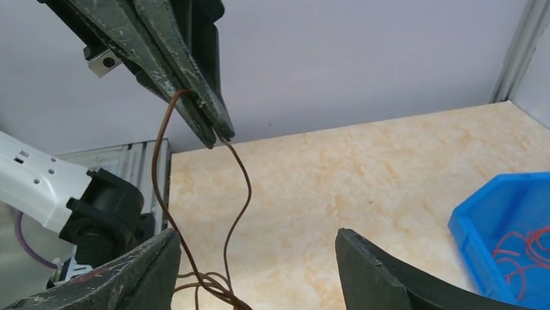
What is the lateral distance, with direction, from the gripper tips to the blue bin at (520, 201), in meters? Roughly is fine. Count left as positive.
-0.31
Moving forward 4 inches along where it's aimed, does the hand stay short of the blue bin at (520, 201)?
yes
